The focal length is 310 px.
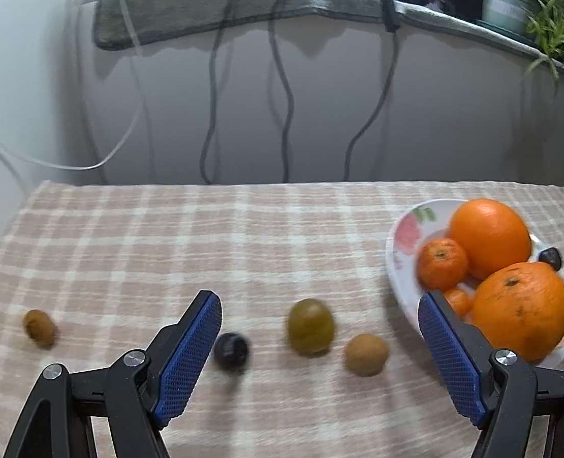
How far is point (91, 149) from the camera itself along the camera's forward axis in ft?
1.474

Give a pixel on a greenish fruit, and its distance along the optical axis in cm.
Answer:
(310, 326), 17.9 cm

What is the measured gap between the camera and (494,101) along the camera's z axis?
0.444 m

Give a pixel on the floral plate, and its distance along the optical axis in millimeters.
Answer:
[402, 229], 232 millimeters

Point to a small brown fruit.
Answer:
(40, 328)

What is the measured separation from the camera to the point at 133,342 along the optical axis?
0.608ft

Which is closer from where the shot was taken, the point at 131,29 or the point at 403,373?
the point at 403,373

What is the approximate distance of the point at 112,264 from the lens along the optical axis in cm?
22.9

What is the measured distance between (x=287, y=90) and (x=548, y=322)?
1.392ft

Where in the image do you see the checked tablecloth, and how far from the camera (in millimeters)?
[174,239], 254 millimeters

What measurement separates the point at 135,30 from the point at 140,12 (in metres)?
0.026

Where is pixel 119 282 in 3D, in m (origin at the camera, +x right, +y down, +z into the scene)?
(-0.128, 0.043, 0.218)

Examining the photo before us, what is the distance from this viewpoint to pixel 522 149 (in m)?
0.522

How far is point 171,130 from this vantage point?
45.4 centimetres

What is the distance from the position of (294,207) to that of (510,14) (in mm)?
570

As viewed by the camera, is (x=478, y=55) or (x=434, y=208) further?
(x=478, y=55)

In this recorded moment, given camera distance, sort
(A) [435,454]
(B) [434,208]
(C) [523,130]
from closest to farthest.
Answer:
(A) [435,454] < (B) [434,208] < (C) [523,130]

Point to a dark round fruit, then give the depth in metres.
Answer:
(231, 350), 0.171 metres

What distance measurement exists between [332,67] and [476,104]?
281 millimetres

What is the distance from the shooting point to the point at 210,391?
0.168m

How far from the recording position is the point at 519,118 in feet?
1.536

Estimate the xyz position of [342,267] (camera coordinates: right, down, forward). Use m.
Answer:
(0.047, 0.031, 0.244)
